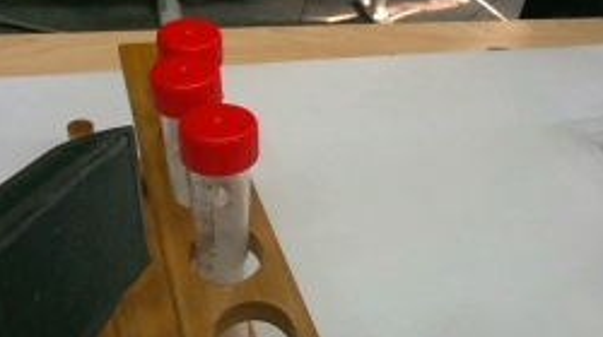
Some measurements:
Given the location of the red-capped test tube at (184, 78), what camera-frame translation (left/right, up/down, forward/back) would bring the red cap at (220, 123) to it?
left by 14 mm; up by 13 mm; forward by 15 mm
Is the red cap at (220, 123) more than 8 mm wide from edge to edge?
yes
